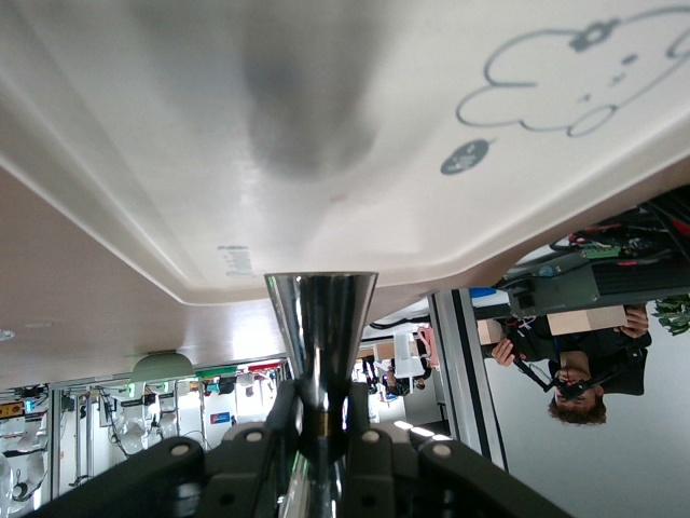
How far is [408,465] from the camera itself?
4.43 inches

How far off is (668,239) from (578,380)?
5.340 ft

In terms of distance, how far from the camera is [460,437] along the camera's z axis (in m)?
0.457

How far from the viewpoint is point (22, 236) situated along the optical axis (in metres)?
0.183

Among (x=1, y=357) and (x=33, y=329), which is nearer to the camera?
(x=33, y=329)

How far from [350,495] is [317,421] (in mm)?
54

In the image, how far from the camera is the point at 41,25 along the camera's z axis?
0.257 ft

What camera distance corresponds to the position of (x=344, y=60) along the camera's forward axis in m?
0.100

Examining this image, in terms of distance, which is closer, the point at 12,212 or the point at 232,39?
the point at 232,39

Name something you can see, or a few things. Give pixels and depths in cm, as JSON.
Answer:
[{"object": "shiny metal cup", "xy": [321, 312], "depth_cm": 13.2}]

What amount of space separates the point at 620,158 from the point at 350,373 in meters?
0.146

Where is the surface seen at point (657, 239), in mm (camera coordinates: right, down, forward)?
(235, -19, 316)

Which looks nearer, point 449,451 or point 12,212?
point 449,451

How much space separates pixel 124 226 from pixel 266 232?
0.068m

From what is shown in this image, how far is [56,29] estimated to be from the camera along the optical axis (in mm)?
80

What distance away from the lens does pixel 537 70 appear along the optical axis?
115 mm

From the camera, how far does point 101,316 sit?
1.297ft

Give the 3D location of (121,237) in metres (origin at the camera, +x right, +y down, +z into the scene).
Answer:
(-0.094, -0.011, 0.171)
